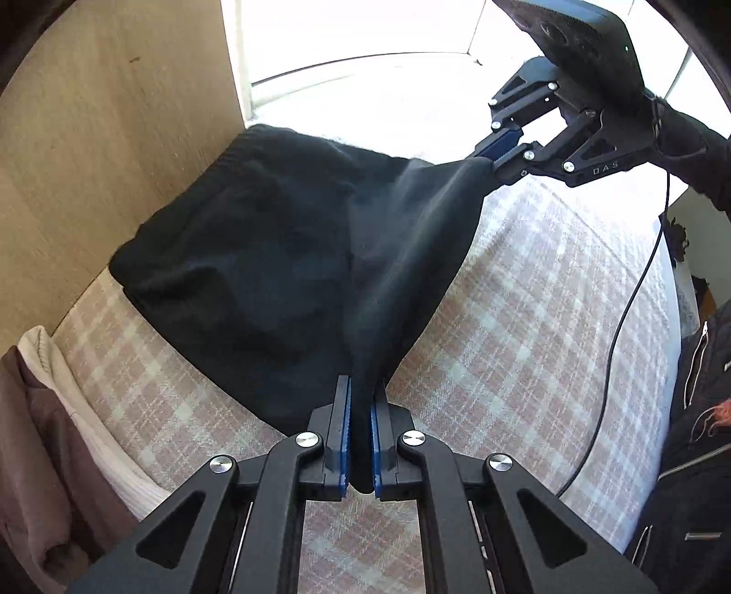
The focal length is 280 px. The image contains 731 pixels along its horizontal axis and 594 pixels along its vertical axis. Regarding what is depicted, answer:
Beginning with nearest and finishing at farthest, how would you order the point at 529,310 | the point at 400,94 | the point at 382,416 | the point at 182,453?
the point at 382,416 → the point at 182,453 → the point at 529,310 → the point at 400,94

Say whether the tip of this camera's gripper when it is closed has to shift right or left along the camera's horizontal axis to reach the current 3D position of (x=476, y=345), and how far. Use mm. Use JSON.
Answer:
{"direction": "right", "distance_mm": 69}

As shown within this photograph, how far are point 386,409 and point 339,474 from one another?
0.031 m

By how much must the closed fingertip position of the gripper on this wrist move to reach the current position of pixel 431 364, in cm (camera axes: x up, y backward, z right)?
(0.3, -2.1, 3.8)

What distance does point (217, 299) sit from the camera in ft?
0.476

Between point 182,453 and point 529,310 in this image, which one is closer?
point 182,453

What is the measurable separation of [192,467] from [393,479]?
127mm

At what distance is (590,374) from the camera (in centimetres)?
16.2

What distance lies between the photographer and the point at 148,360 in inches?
5.52

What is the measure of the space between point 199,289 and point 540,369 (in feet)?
0.732

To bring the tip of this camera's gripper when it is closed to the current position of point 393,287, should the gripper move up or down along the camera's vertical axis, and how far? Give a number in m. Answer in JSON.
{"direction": "up", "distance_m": 0.044}

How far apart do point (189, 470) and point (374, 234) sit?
180 millimetres

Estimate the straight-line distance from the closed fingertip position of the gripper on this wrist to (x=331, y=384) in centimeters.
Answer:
1.7

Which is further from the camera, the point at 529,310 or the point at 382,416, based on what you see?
the point at 529,310

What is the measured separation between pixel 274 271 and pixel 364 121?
0.209 metres

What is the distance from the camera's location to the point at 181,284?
14.7cm

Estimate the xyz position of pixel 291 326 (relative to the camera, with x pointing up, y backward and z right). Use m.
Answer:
(-0.009, -0.144, -0.037)

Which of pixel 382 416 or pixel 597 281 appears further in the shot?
pixel 597 281

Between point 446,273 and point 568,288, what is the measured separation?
14.9 centimetres

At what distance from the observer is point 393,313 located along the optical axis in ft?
0.382

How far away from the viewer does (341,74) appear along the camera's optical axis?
307 mm

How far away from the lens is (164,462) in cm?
11.5

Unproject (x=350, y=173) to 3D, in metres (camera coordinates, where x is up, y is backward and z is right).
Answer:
(0.099, -0.191, -0.009)

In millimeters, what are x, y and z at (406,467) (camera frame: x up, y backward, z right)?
(-42, -65, 12)

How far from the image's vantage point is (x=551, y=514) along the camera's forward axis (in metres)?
0.039

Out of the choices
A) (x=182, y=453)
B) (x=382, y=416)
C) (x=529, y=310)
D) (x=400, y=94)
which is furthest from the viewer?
(x=400, y=94)

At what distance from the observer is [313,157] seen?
0.189 metres
